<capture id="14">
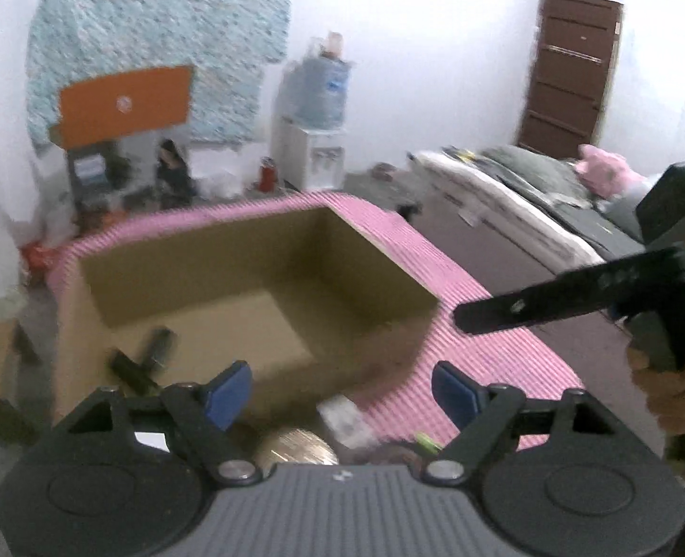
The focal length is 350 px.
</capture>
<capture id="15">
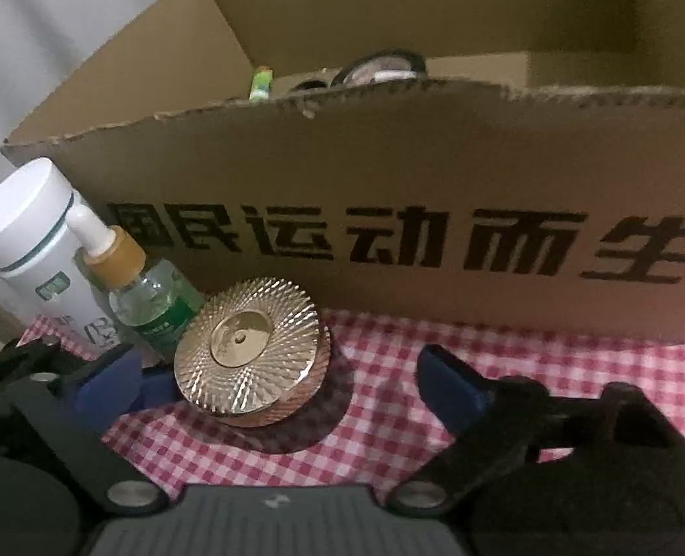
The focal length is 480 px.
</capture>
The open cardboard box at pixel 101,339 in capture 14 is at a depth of 32.4 centimeters.
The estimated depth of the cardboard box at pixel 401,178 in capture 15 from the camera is 13.3 centimeters.
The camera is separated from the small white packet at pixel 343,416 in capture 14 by 27.7 centimeters.
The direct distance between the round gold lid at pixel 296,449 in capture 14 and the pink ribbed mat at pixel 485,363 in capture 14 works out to 26.5 centimeters.
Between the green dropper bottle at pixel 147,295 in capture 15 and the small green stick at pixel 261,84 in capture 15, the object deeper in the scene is the small green stick.
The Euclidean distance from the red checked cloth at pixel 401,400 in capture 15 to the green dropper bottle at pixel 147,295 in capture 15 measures 11.0 centimeters.
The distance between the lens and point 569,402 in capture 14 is 7.7 centimeters.
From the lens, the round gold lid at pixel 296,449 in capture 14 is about 24.9 centimeters away.
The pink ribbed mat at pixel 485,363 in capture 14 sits 40.5 centimeters from the camera.
